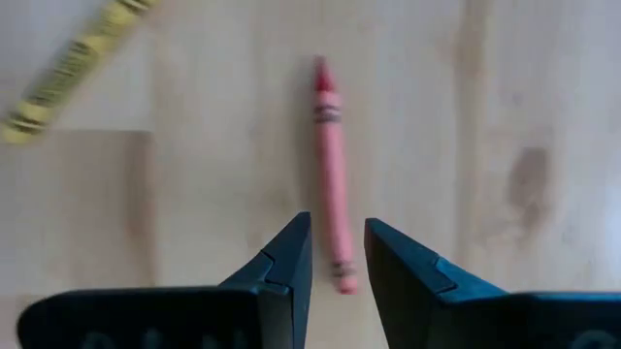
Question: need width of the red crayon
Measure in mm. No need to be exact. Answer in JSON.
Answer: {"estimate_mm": 11}

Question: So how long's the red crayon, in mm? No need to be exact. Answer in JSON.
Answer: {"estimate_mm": 98}

